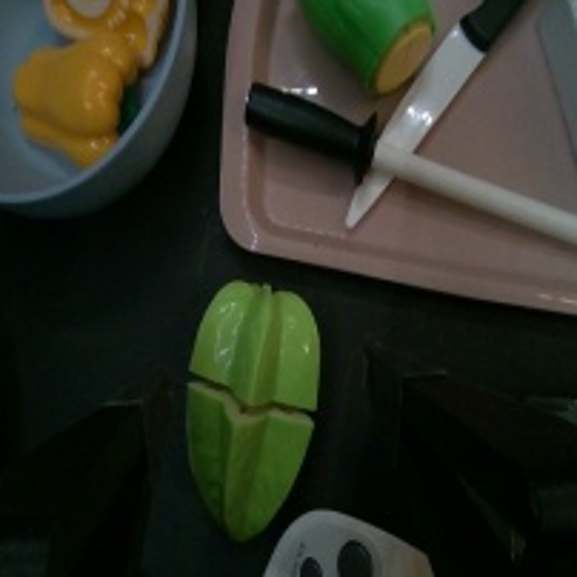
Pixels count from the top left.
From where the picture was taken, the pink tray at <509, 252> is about 0.19 metres away.
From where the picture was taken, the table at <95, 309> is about 0.20 metres away.
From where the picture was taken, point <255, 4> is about 0.20 metres away.
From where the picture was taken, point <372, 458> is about 0.19 metres away.
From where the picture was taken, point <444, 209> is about 0.20 metres away.
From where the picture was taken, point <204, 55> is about 0.21 metres away.
